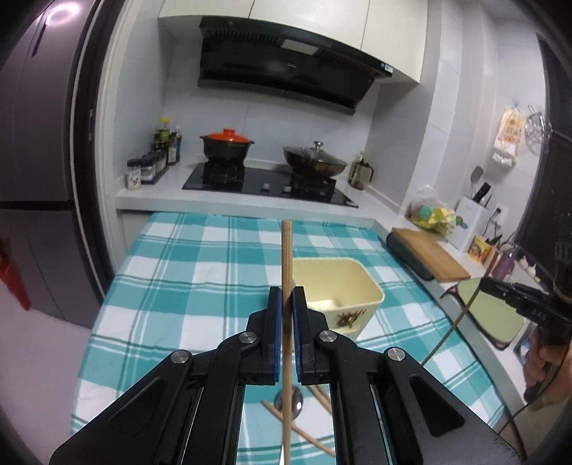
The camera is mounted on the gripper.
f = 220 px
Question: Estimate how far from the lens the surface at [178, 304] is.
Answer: 15.2in

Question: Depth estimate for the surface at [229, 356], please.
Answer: 2.7in

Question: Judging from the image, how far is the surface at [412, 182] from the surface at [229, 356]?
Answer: 43.8in

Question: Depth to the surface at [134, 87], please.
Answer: 20.9in

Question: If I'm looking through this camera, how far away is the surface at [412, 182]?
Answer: 36.3in

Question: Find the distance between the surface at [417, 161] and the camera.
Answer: 34.3in

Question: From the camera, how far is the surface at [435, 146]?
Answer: 33.1in

